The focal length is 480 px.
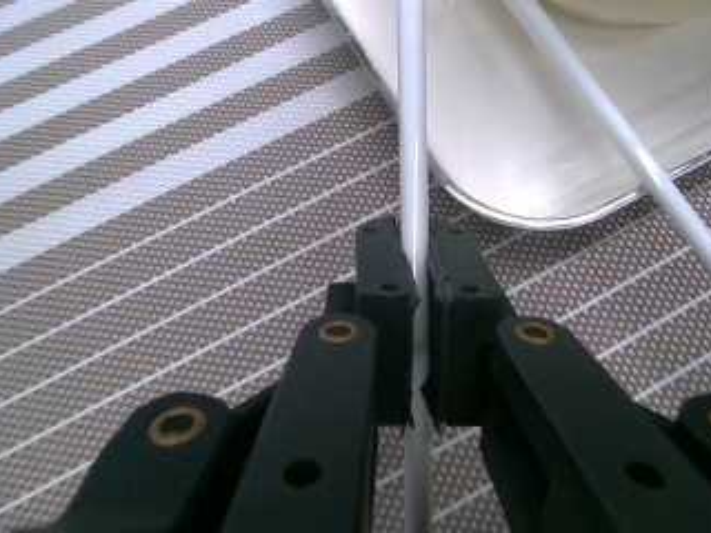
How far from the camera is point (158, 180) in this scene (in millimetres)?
150

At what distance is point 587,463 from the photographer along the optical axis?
0.051 m

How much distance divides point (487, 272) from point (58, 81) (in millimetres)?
160

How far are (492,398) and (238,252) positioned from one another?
0.086 metres

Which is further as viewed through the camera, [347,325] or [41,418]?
[41,418]

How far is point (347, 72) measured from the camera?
0.155m

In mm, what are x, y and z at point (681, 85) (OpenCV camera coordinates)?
(98, -54, 139)

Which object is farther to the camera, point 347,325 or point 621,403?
point 347,325

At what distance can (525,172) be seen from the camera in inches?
5.37

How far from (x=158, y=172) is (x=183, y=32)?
54mm

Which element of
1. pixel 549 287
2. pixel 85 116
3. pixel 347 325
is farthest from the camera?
pixel 85 116

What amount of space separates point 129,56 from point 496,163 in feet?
0.420

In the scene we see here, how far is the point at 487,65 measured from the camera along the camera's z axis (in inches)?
5.82

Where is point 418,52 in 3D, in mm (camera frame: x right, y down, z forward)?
(14, -47, 104)

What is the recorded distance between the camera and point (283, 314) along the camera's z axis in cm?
13.3

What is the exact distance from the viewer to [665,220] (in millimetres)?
130

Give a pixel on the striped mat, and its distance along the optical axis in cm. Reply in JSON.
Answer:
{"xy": [109, 223], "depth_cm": 14.7}

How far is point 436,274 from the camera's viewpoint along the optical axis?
0.092 meters
